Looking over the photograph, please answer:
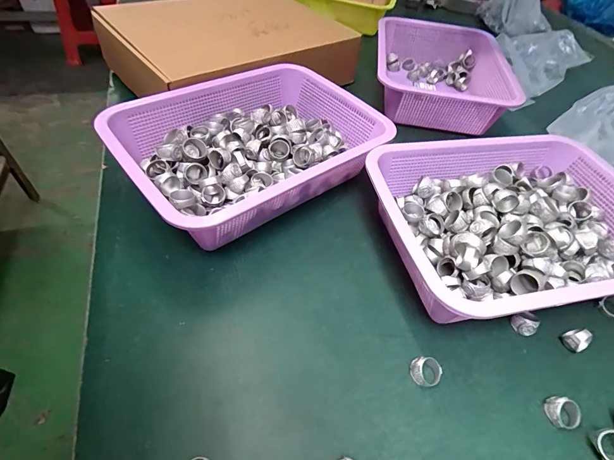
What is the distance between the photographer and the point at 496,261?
36.1 cm

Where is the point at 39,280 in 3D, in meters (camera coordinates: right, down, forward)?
(-0.848, 0.161, 1.125)

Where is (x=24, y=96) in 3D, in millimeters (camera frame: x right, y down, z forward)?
(-1200, -566, 1506)

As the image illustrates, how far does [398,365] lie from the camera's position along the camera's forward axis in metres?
0.325

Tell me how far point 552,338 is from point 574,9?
1624 mm

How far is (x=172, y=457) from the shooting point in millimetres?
258

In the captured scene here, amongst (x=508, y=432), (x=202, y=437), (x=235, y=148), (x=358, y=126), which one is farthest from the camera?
(x=358, y=126)

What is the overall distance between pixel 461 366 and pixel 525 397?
5.7 centimetres

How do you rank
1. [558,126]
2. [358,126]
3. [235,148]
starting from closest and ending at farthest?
[235,148] → [358,126] → [558,126]

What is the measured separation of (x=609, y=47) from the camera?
0.945 m

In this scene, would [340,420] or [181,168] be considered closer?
[340,420]

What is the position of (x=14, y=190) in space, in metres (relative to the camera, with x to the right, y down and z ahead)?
(-1.053, -0.143, 1.276)

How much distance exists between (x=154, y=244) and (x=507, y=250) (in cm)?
36.5

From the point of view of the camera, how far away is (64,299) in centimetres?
111.3

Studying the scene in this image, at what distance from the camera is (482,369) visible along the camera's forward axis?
1.083ft

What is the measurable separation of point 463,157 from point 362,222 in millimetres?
151

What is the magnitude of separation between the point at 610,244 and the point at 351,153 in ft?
0.993

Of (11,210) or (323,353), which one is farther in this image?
(11,210)

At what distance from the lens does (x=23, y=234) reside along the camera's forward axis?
1163 mm

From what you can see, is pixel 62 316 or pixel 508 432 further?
pixel 62 316

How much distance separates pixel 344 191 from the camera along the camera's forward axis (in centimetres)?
47.1

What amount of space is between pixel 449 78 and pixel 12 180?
1.483 m

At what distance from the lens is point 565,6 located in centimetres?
140.6
